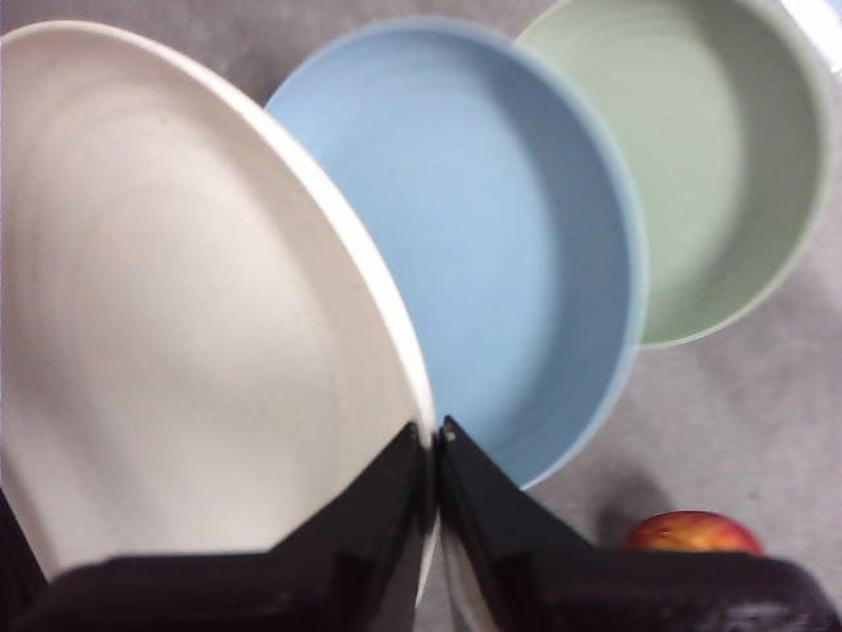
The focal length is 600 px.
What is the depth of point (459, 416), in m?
0.270
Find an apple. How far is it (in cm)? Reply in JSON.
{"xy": [676, 529], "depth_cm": 33.0}
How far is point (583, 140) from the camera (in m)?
0.210
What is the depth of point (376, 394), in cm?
14.6
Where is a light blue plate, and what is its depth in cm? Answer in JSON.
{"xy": [483, 181], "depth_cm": 24.8}
